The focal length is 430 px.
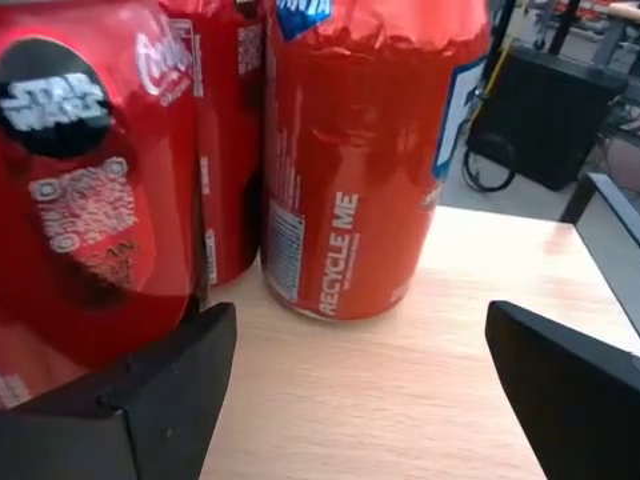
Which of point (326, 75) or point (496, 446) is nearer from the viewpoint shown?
point (326, 75)

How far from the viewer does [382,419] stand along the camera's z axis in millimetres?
148

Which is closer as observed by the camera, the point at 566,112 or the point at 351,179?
the point at 351,179

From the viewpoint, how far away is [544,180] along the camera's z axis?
7.102ft

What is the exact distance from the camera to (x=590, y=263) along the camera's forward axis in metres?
0.226

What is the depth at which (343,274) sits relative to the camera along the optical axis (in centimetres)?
15.1

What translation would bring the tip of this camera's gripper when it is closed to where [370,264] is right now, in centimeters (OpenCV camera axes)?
(0.5, -1.1, 4.0)

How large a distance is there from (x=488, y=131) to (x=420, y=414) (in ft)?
7.609

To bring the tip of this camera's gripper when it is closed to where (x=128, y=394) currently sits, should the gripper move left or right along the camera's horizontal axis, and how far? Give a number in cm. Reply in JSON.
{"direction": "left", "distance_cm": 3.9}

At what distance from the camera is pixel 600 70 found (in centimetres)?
205.4

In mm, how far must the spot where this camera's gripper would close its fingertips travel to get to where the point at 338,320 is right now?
61

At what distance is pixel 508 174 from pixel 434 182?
222.2 centimetres

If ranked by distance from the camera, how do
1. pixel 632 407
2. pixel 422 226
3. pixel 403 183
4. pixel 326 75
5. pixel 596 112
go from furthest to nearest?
pixel 596 112 → pixel 422 226 → pixel 403 183 → pixel 326 75 → pixel 632 407

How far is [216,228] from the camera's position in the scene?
0.148 meters

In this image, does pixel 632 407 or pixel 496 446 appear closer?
pixel 632 407

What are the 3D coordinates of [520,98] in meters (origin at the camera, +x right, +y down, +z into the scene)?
(0.975, -0.689, 2.086)

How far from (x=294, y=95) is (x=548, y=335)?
0.083 meters

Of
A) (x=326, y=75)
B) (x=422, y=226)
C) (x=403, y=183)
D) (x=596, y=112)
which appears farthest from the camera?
(x=596, y=112)

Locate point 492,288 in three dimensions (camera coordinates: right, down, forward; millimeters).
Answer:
(82, 23, 203)

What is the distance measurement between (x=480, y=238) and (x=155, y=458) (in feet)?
0.666

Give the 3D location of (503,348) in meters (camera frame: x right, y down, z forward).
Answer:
(0.042, 0.025, 0.098)

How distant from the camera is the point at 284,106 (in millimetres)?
120

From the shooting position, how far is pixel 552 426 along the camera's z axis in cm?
8.1

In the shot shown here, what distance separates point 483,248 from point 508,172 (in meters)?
2.128

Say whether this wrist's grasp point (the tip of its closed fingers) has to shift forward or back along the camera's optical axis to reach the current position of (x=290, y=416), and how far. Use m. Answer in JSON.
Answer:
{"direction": "forward", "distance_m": 0.036}

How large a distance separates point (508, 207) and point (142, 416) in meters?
2.119

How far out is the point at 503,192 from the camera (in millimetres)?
2063
